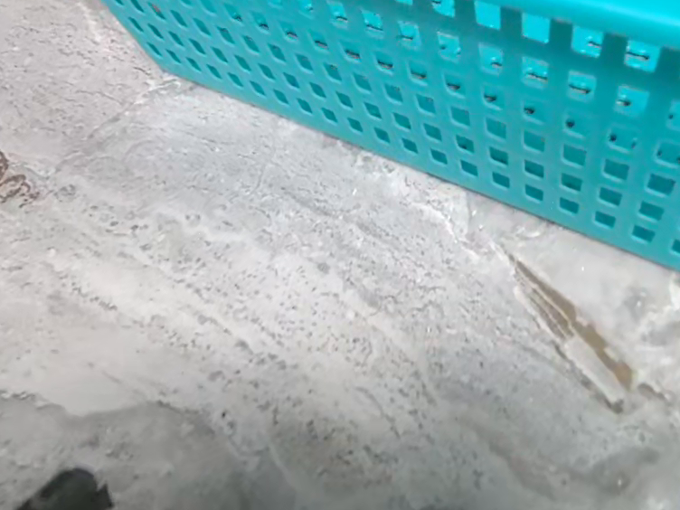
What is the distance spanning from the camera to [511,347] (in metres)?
0.173

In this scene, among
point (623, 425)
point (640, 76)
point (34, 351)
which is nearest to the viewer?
point (640, 76)

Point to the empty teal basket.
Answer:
[579,47]

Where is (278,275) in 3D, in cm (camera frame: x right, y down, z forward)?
(-1.9, 0.5, 20.0)

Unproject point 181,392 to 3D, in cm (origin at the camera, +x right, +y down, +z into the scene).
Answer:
(-4.4, 3.5, 18.4)

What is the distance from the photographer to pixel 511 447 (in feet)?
0.523

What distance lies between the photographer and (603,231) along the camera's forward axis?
0.174 meters

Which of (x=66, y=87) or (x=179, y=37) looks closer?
(x=179, y=37)

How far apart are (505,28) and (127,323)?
142mm

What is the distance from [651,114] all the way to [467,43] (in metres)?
0.043

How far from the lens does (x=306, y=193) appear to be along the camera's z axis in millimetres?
216

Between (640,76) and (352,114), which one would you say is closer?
(640,76)

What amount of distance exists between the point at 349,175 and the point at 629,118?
0.110m

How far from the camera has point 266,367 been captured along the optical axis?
0.183 meters

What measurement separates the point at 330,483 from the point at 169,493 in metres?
0.041

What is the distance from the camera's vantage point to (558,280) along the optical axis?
0.182 m

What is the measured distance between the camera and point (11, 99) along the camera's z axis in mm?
276

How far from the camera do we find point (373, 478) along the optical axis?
0.162 meters
